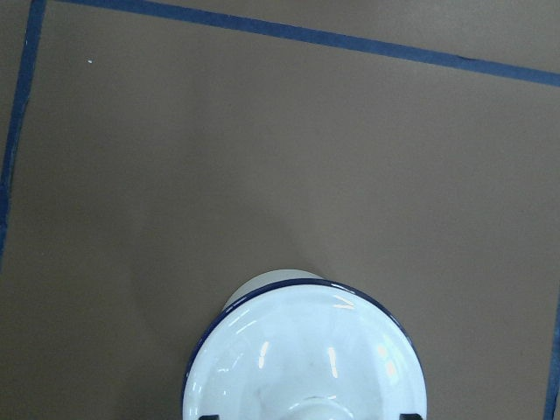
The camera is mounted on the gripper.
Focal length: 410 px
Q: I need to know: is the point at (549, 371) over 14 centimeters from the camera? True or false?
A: true
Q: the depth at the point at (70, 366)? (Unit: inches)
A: 10.6 inches
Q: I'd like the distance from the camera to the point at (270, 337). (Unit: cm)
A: 17.1 centimeters
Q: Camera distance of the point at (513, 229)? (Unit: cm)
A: 29.2 centimeters
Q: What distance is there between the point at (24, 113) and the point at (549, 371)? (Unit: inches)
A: 16.1 inches
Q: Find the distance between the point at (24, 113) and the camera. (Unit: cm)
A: 27.3 centimeters
